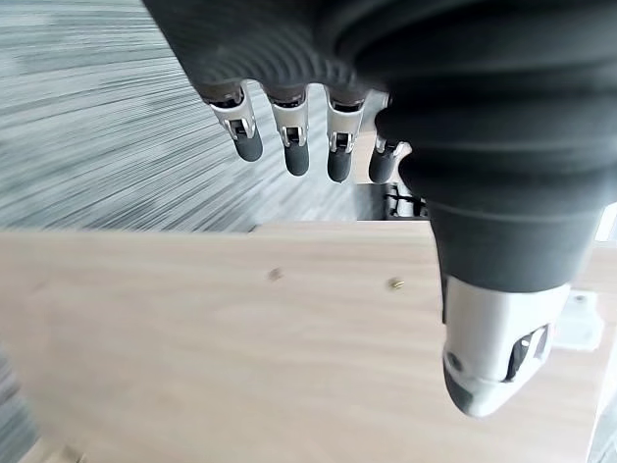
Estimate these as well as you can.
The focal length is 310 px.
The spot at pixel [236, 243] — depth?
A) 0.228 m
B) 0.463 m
A) 0.228 m
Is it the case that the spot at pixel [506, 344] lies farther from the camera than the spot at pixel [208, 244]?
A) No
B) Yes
A) No
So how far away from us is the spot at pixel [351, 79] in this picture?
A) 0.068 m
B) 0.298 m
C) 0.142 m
A) 0.068 m
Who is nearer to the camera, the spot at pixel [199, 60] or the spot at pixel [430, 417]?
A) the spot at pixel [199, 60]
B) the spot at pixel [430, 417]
A) the spot at pixel [199, 60]
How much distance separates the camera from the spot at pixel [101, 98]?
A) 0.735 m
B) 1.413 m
A) 0.735 m
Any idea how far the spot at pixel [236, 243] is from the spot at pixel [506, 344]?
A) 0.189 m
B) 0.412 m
A) 0.189 m
